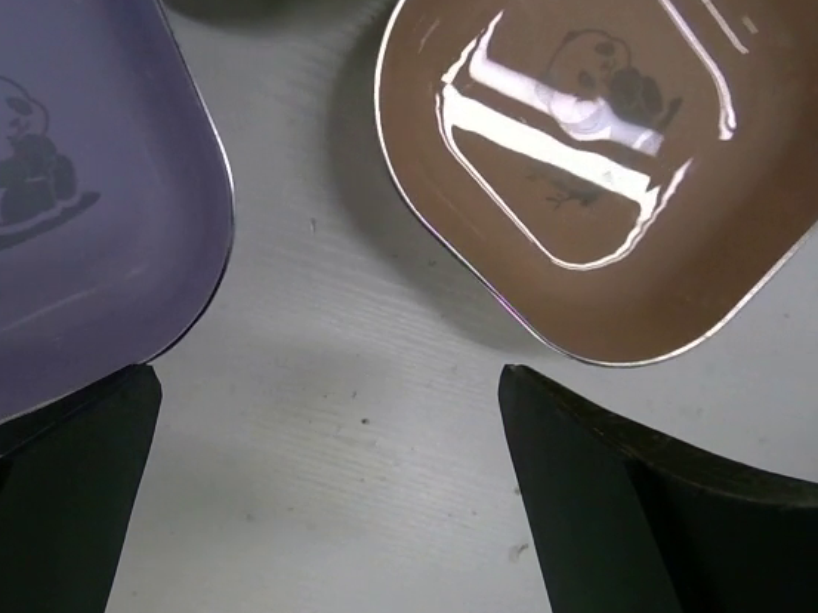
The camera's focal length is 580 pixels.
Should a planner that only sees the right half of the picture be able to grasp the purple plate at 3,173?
no

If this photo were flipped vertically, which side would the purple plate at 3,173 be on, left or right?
left

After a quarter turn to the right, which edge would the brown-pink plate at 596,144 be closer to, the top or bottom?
bottom

